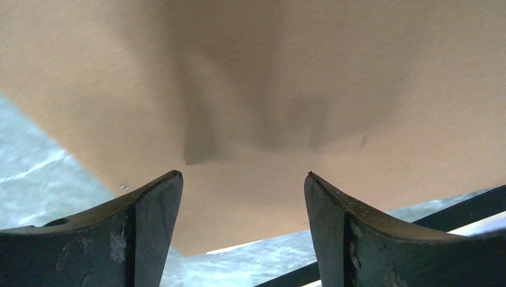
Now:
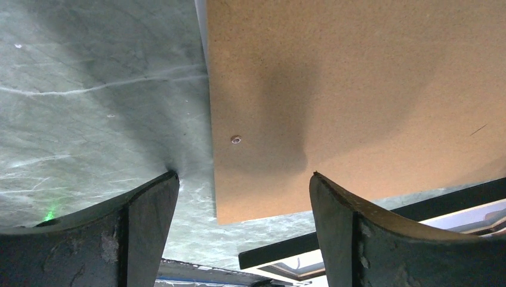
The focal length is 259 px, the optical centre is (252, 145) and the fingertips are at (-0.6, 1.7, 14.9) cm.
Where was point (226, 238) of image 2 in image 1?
[222, 270]
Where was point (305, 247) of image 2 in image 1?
[313, 276]
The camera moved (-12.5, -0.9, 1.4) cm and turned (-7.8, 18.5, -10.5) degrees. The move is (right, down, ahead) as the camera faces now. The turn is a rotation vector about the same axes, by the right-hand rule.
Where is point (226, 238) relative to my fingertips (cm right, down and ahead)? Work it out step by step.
Match in image 1: (222, 270)
Lens distortion: small
Corrected for the turn = (222, 270) rotated by (7.8, -18.5, 10.5) degrees = (114, 224)
Disparity in x = 114 - 226 = -112 px
Pixels from centre = 114 - 252 = -138 px
Depth = (focal length * move right - pixels from centre * move ahead) / disparity = (259 * (-12.5) - (-138) * 1.4) / (-112) = (-3237.5 - (-193.2)) / (-112) = -3044.3 / (-112) = 27.2 cm
Right of the camera = (x - centre x) * depth / focal length = (226 - 252) * 27.2 / 259 = -2.7 cm
Down from the camera = (y - centre y) * depth / focal length = (238 - 145) * 27.2 / 259 = 9.8 cm
Offset = (right, down, depth) - fingertips = (-2.7, 9.8, 27.2) - (-0.6, 1.7, 14.9) = (-2.1, 8.1, 12.3) cm
Is that point where the fingertips would close? no
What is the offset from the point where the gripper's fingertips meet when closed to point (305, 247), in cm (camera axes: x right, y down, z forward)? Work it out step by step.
Match in image 1: (313, 276)
Lens distortion: small
Corrected for the turn = (313, 276) rotated by (7.8, -18.5, 10.5) degrees = (207, 234)
Disparity in x = 207 - 305 = -98 px
Pixels from centre = 207 - 252 = -45 px
Depth = (focal length * move right - pixels from centre * move ahead) / disparity = (259 * (-12.5) - (-45) * 1.4) / (-98) = (-3237.5 - (-63)) / (-98) = -3174.5 / (-98) = 32.4 cm
Right of the camera ~ 6.7 cm
Down from the camera ~ 12.9 cm
Offset = (right, down, depth) - fingertips = (6.7, 12.9, 32.4) - (-0.6, 1.7, 14.9) = (7.3, 11.2, 17.5) cm
Is that point where the fingertips would close? no
